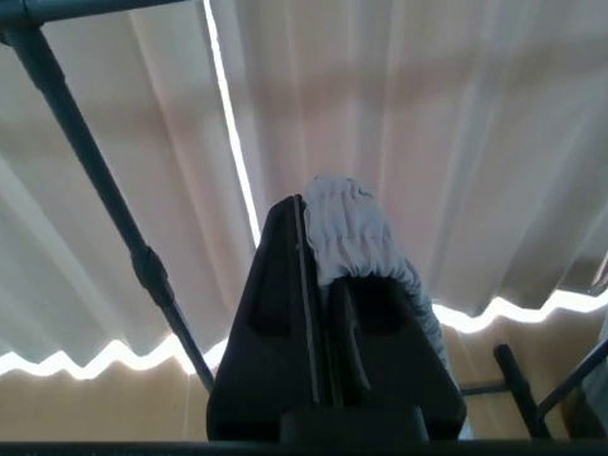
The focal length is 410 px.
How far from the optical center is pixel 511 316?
4.128 ft

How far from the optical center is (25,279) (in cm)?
91.8

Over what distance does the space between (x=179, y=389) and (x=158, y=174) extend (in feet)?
2.369

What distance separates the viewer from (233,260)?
3.027 ft

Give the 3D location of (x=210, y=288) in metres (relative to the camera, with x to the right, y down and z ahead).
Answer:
(-0.237, 0.151, 1.032)

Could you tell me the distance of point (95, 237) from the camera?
0.834 m

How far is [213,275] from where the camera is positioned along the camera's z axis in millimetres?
1007

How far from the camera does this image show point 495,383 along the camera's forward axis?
3.787ft

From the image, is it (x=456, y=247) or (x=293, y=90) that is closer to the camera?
(x=293, y=90)

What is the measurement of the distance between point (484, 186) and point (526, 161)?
88mm

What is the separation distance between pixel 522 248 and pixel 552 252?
0.306ft

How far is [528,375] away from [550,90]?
80.1cm

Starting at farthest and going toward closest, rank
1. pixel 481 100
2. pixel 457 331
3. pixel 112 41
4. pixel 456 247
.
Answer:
pixel 457 331 > pixel 456 247 > pixel 481 100 > pixel 112 41

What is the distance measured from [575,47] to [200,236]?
0.756 meters

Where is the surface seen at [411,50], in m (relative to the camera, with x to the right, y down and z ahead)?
(0.163, -0.274, 0.643)

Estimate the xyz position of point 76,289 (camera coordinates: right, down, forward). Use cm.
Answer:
(-56.3, 15.1, 98.4)

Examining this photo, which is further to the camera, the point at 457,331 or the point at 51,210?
the point at 457,331

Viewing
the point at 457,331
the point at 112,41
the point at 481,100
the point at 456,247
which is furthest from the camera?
the point at 457,331

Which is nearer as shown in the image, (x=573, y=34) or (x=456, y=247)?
(x=573, y=34)

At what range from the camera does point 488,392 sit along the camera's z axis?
3.747ft

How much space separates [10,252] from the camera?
0.854m

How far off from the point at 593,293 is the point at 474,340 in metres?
0.356

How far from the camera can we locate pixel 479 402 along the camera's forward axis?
1.129 metres
